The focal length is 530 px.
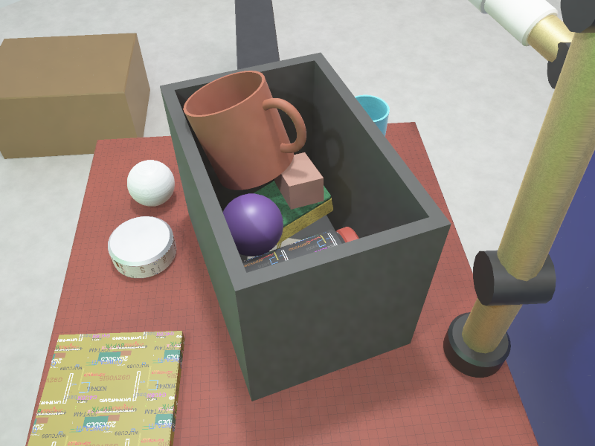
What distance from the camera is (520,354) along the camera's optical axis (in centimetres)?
123.1

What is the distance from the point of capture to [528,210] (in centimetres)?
44.2

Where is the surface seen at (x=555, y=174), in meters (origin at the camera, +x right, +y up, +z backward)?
(0.200, 0.038, -0.409)

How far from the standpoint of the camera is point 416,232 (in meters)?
0.464

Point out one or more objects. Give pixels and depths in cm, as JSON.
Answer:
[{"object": "can", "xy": [142, 247], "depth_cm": 68.7}, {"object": "block", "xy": [300, 183], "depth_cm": 56.2}, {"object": "ball", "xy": [253, 224], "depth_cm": 53.0}]

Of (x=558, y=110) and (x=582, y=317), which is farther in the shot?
(x=582, y=317)

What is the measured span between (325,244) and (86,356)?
0.996 ft

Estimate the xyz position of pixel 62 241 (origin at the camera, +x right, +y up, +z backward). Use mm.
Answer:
(-788, -64, -1777)

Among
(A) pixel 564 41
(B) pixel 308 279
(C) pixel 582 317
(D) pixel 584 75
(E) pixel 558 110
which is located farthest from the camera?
(C) pixel 582 317

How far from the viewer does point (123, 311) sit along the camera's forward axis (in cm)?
66.4

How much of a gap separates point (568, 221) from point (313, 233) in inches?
21.73

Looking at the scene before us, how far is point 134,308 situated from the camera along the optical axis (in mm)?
668

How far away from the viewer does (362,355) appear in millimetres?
610

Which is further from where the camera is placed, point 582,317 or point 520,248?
point 582,317

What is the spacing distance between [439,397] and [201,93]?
0.429m

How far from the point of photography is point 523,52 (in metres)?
2.560

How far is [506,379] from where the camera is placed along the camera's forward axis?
60.7cm

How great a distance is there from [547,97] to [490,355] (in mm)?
2064
